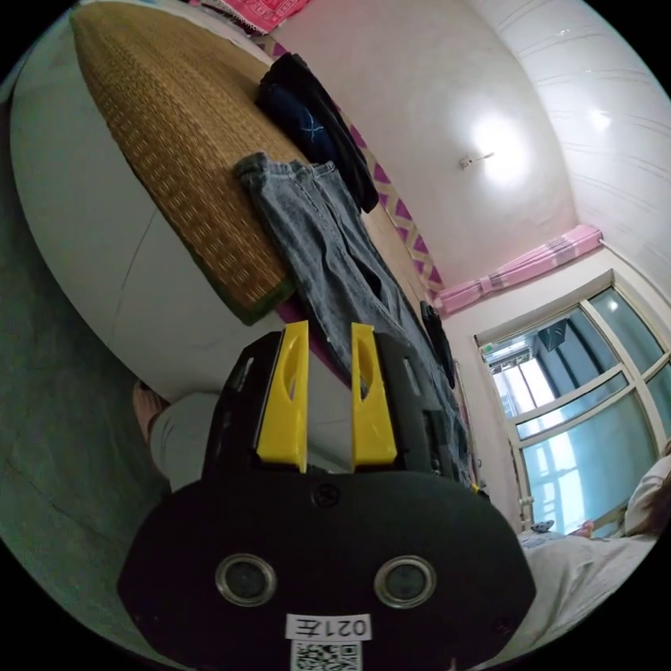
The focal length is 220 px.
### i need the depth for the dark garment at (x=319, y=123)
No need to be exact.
34 centimeters

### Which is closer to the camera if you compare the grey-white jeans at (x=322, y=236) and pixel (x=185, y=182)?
pixel (x=185, y=182)

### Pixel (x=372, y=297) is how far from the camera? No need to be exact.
39 centimeters

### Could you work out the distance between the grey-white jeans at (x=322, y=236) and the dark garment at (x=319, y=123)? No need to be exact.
33 centimeters

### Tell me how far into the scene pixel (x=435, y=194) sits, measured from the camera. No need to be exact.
177 centimeters

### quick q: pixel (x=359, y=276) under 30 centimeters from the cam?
nope

